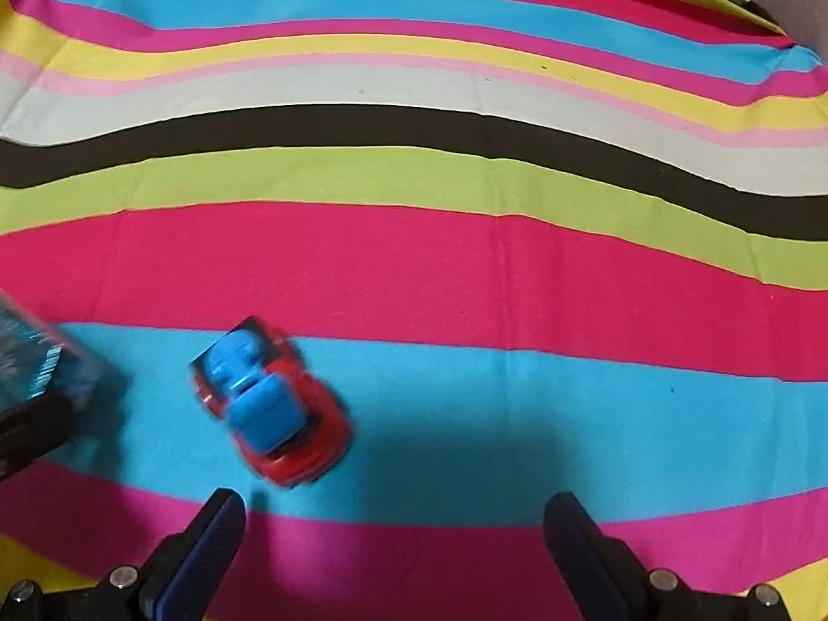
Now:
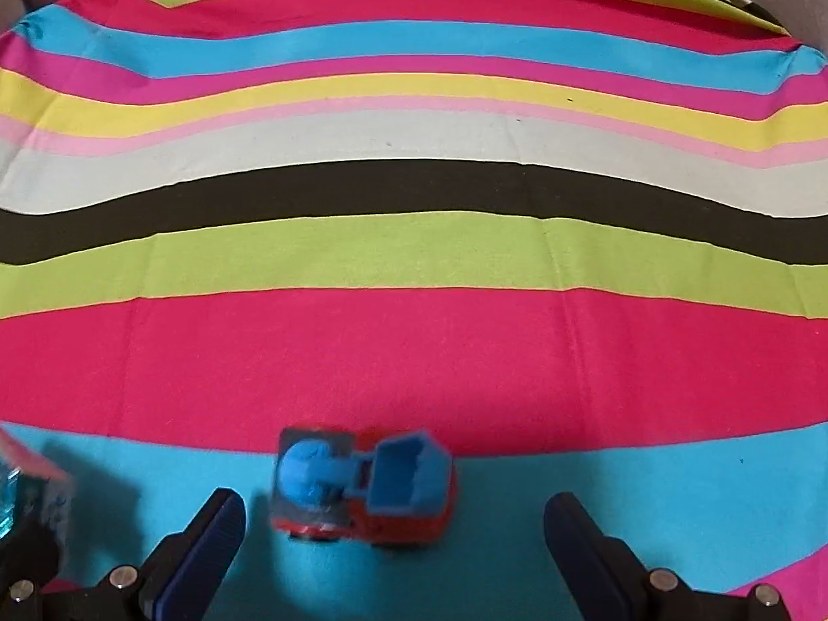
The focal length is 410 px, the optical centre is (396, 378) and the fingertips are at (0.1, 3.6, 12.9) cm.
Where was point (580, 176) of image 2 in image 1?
[538, 129]
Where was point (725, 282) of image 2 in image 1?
[674, 234]
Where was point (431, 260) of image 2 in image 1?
[383, 182]
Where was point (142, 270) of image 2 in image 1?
[132, 188]
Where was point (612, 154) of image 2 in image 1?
[577, 116]
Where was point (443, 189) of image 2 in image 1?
[404, 130]
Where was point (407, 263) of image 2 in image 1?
[361, 184]
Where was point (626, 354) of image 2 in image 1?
[555, 273]
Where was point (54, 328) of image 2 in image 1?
[48, 239]
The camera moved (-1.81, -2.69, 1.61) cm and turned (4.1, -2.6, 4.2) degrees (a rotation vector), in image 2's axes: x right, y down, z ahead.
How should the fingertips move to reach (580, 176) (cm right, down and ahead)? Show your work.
In image 1: (538, 129)
Lens distortion: too large to triangulate
Estimated depth ≈ 18.1 cm
Right of the camera ≈ 9.7 cm
Down from the camera ≈ -10.6 cm
From the fingertips = (right, down, depth) − fingertips = (9.7, -10.6, 18.1) − (0.1, 3.6, 12.9) = (9.6, -14.2, 5.2) cm
If I closed now, would that point be between the fingertips? no
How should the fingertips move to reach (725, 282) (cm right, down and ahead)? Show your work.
In image 1: (674, 234)
Lens distortion: too large to triangulate
Estimated depth ≈ 15.1 cm
Right of the camera ≈ 16.4 cm
Down from the camera ≈ -4.8 cm
From the fingertips = (right, down, depth) − fingertips = (16.4, -4.8, 15.1) − (0.1, 3.6, 12.9) = (16.3, -8.4, 2.2) cm
If I closed now, would that point be between the fingertips? no
